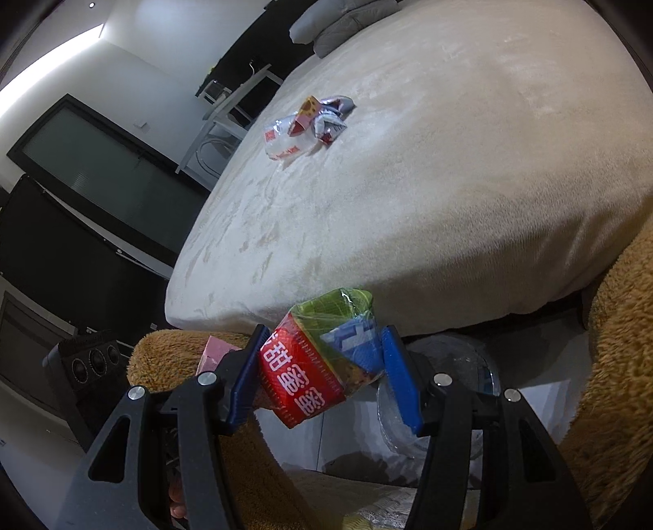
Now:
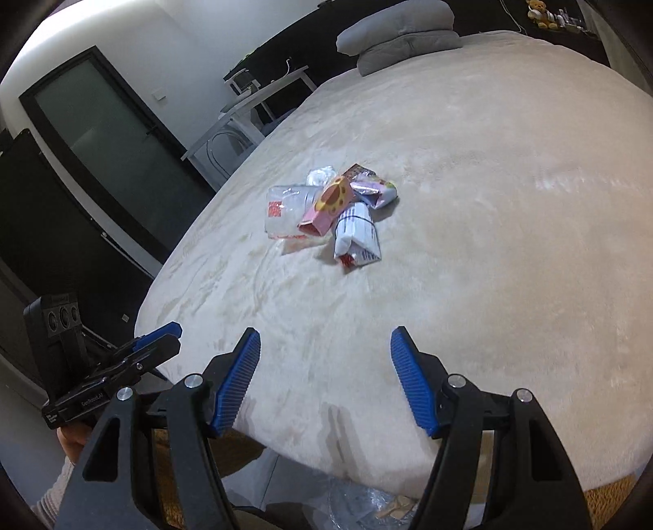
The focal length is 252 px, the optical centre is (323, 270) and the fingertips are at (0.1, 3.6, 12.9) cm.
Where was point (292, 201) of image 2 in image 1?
[281, 127]
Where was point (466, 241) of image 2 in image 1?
[398, 97]
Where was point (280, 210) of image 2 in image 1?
[274, 135]
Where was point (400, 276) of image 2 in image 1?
[360, 127]
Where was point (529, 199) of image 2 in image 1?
[439, 67]
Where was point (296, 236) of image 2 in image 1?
[290, 150]
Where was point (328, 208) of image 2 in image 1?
[305, 112]
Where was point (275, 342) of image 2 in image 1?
[288, 210]
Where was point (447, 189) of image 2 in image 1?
[386, 88]
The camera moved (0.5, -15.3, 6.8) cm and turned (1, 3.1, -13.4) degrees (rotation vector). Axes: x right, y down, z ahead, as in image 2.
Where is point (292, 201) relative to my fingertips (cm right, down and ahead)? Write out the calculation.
Match in image 1: (281, 127)
Lens distortion: too large to triangulate
Depth ~ 27.6 cm
Right of the camera ~ -3.5 cm
Down from the camera ~ -7.9 cm
Offset = (right, down, depth) - fingertips = (-3.5, -7.9, 27.6) - (0.1, 3.6, 12.9) = (-3.6, -11.5, 14.7) cm
Between the fingers? no
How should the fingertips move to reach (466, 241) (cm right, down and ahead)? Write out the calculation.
Match in image 1: (398, 97)
Lens distortion: too large to triangulate
Depth ~ 17.9 cm
Right of the camera ~ 11.6 cm
Down from the camera ~ -2.4 cm
Offset = (right, down, depth) - fingertips = (11.6, -2.4, 17.9) - (0.1, 3.6, 12.9) = (11.5, -6.0, 5.0) cm
Between the fingers? no
